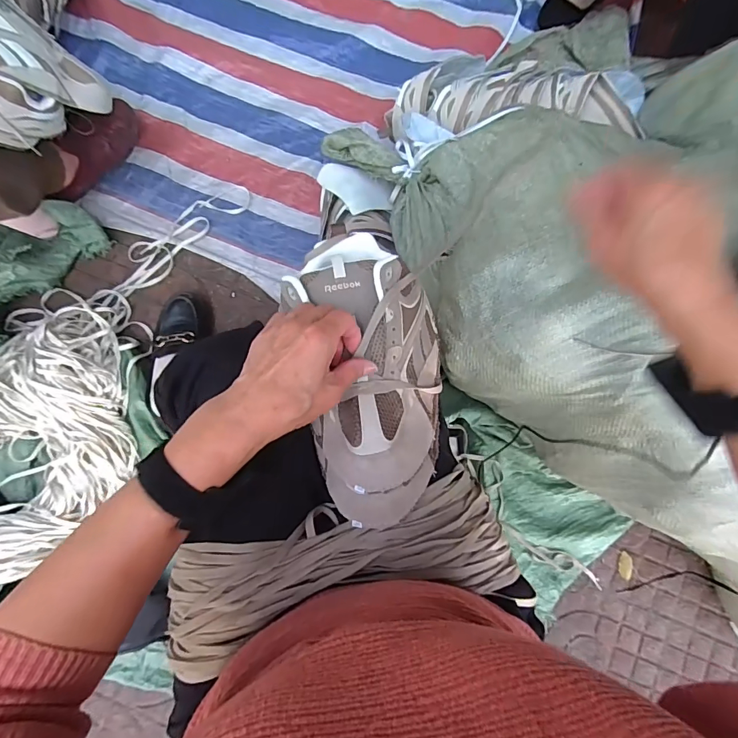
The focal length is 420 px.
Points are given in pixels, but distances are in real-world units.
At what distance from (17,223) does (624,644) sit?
51.89 inches

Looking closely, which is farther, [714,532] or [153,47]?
[153,47]

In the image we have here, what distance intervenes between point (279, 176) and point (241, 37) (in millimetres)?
319

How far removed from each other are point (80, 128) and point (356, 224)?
0.48 meters

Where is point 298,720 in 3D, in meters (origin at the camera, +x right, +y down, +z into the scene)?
(-0.035, 0.173, 0.206)

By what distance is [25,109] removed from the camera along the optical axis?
0.55 m

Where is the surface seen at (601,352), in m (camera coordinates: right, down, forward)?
(0.269, -0.019, 0.484)

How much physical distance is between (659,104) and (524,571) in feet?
2.90

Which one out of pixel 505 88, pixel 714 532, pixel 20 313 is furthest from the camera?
pixel 20 313

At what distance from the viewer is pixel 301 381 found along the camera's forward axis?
30.5cm

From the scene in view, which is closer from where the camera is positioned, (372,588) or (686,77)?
(372,588)

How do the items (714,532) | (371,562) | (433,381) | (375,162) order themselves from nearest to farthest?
(371,562)
(433,381)
(714,532)
(375,162)

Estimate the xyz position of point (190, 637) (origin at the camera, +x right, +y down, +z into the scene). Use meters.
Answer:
(-0.155, 0.233, 0.364)

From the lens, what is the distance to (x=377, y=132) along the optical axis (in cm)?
81.7

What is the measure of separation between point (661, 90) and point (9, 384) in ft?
4.14

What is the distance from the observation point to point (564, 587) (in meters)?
0.75

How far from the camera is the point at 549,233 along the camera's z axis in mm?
482

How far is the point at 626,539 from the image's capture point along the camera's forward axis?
30.65 inches

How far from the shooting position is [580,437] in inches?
22.37

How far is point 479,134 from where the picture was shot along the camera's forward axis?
1.862ft

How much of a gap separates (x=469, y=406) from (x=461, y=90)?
537mm

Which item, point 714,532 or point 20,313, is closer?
point 714,532

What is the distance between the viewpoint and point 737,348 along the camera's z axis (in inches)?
9.95
